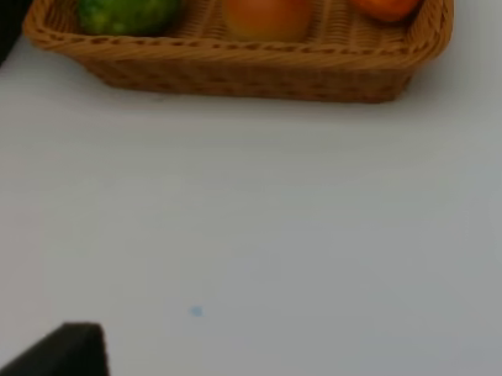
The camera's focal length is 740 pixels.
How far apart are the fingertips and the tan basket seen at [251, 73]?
Approx. 42.5 cm.
